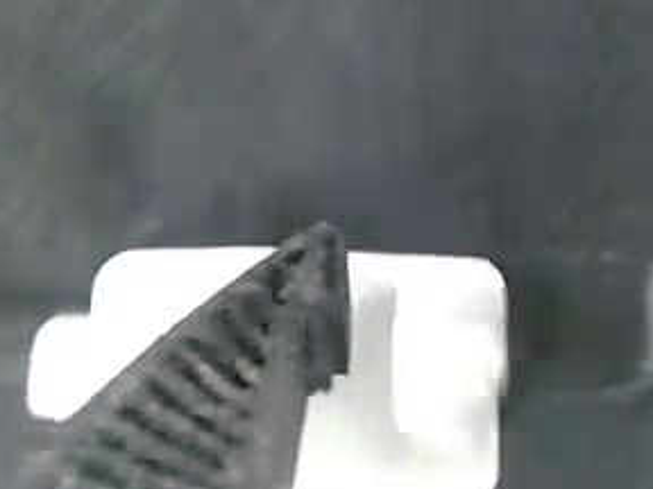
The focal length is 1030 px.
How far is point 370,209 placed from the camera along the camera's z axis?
14.2 cm

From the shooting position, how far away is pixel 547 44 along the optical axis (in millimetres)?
138

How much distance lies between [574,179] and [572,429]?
0.04 m

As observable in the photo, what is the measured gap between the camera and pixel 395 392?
0.13 m

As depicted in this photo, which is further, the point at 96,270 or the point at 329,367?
the point at 96,270

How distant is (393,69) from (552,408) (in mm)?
53

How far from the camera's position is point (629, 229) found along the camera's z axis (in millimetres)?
142

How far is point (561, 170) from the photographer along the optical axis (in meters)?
0.14

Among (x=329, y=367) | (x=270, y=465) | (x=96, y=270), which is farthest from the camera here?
(x=96, y=270)

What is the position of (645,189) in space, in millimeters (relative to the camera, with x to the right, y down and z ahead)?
(45, -8, 141)

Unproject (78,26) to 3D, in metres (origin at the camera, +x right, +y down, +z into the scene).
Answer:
(-0.033, -0.029, 0.140)

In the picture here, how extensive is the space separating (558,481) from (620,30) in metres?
0.06

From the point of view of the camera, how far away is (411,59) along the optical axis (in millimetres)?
139

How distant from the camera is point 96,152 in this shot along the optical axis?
14.2cm

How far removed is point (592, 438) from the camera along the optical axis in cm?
14.6

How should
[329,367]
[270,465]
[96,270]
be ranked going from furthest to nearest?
1. [96,270]
2. [329,367]
3. [270,465]

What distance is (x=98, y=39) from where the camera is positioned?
0.14m

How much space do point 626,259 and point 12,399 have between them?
0.281 ft

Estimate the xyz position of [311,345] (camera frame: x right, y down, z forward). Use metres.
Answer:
(-0.002, 0.011, 0.117)

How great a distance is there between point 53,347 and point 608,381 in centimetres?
7.5

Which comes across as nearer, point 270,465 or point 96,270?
point 270,465

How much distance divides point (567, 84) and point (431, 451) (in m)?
0.05

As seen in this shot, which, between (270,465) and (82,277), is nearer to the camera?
(270,465)
